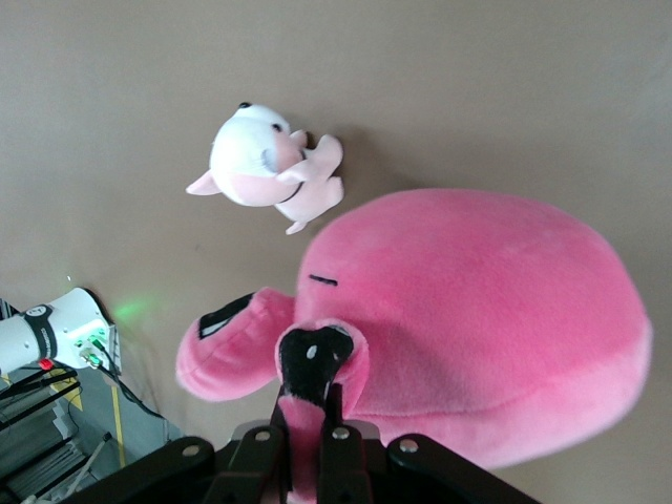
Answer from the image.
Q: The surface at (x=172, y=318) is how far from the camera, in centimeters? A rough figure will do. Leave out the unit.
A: 88
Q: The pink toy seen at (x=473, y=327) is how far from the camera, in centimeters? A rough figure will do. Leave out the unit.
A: 17
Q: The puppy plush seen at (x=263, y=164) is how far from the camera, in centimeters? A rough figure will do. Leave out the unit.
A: 43
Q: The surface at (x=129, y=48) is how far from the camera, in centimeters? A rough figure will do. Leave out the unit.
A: 70
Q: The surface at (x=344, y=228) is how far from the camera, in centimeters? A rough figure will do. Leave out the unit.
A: 21
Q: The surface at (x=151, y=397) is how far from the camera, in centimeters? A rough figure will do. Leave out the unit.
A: 104
